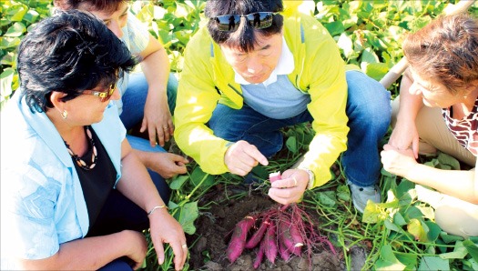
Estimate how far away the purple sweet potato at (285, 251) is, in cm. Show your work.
Opposite edges: (278, 239), (289, 258)
True size ~ 7.0 cm
Apparent size = sqrt((289 - 278)**2 + (258 - 239)**2) = 22 px
Focal length ~ 500 px
Distance from the camera = focal length * true size / apparent size = 500 * 7.0 / 22 = 159.1 cm
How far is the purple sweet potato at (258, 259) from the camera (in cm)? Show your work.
Opposite edges: (262, 248), (255, 269)
True size ~ 7.0 cm
Apparent size = sqrt((262 - 255)**2 + (269 - 248)**2) = 22 px
Distance from the camera = focal length * true size / apparent size = 500 * 7.0 / 22 = 159.1 cm
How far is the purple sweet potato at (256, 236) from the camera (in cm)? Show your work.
Opposite edges: (269, 219), (247, 248)
True size ~ 11.7 cm
Apparent size = sqrt((269 - 247)**2 + (248 - 219)**2) = 36 px
Distance from the camera = focal length * true size / apparent size = 500 * 11.7 / 36 = 162.5 cm
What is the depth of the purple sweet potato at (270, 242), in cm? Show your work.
Opposite edges: (270, 222), (273, 263)
True size ~ 12.9 cm
Apparent size = sqrt((273 - 270)**2 + (263 - 222)**2) = 41 px
Distance from the camera = focal length * true size / apparent size = 500 * 12.9 / 41 = 157.3 cm
